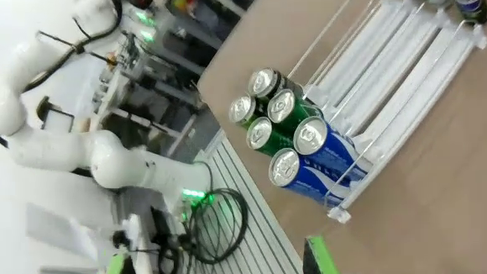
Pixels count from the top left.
Looking at the picture, what's the actual width of the can near (295, 173)? -> approximately 45 millimetres
Please identify which of the can near (295, 173) and the rack is nearest the camera. -> the can
